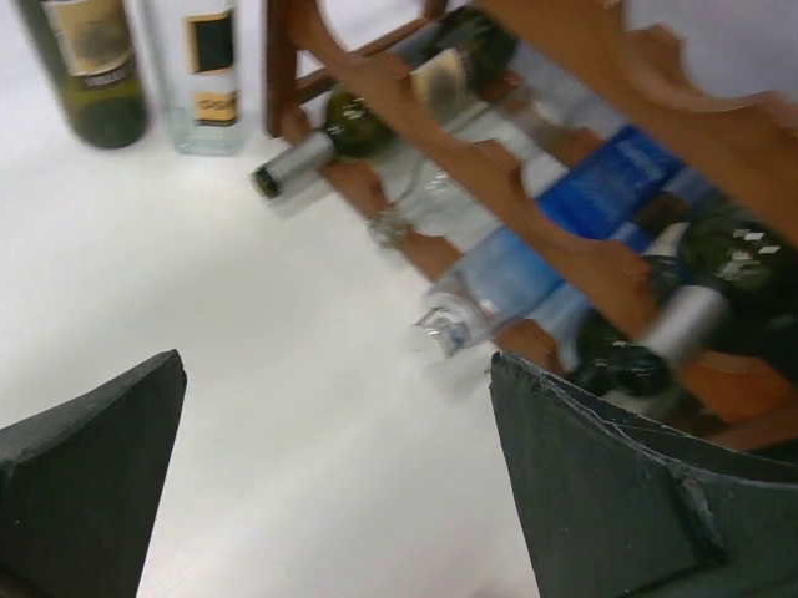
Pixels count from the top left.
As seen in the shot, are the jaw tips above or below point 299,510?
above
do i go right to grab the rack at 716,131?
yes
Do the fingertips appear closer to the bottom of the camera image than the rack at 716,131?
yes
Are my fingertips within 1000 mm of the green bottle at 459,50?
yes
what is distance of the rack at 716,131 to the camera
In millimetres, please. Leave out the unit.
219
